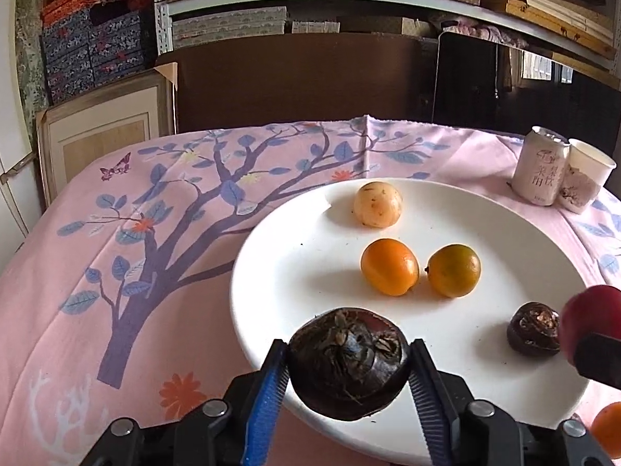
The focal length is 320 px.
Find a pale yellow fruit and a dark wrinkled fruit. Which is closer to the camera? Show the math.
Pale yellow fruit: at (378, 202), depth ≈ 26.3 cm
Dark wrinkled fruit: at (350, 355), depth ≈ 9.8 cm
Depths: 9.8 < 26.3
Closer to the camera: dark wrinkled fruit
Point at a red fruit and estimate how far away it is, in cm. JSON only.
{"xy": [604, 311], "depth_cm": 10.2}
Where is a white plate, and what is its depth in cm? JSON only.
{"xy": [298, 266], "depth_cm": 23.9}
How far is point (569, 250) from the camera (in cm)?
28.5
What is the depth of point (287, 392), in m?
0.132
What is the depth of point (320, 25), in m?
0.840
